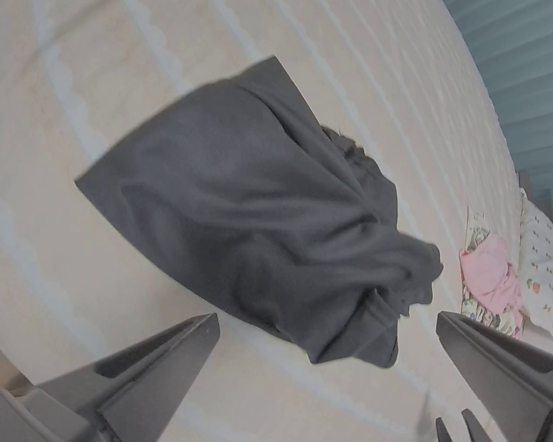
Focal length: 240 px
**Question:** Tell me the distance between the surface at (x=178, y=159) and the surface at (x=518, y=110). Measure in cm.
**Answer:** 167.6 centimetres.

**Question:** depth of the surface at (x=110, y=268)
Measure in cm.
**Answer:** 13.7 centimetres.

**Question:** Camera-wise, the surface at (x=299, y=196) or the surface at (x=518, y=110), which is closer?
**Answer:** The surface at (x=299, y=196).

